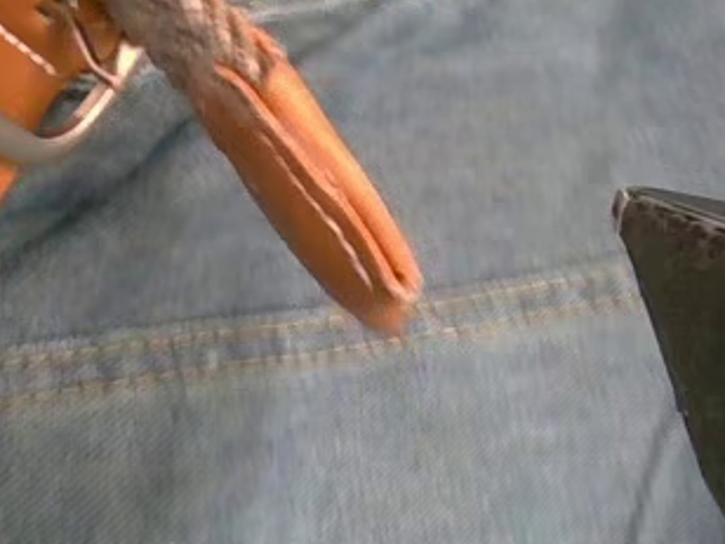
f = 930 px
**Tell me how far into the scene pixel [716, 415] sits, measured from the camera. Use inches. Number only.**
3.7

**How much depth separates pixel [321, 182] from pixel [469, 502]? Use inches. Number only.**
3.1

**What is the direct line distance between pixel [617, 486] and pixel [704, 347]? Use inches. Number only.**
4.3

**20 inches — is pixel [629, 538] closer than that to the camera?**
Yep.

